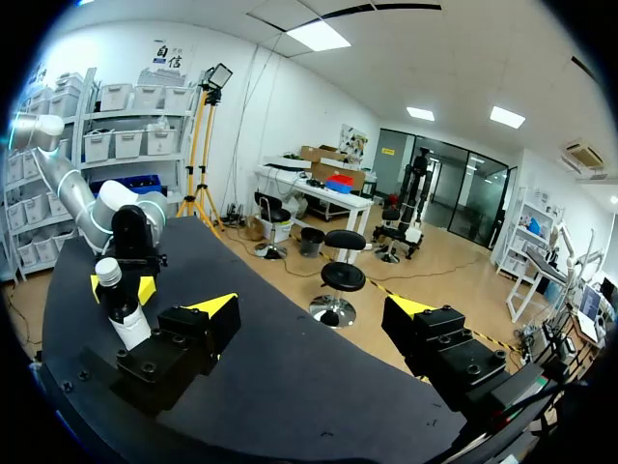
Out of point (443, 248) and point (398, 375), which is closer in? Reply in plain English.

Should be point (398, 375).

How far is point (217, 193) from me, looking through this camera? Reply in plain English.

2.39 meters.

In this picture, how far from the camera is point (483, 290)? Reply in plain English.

1.96 meters from the camera.

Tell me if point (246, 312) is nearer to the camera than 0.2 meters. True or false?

False.

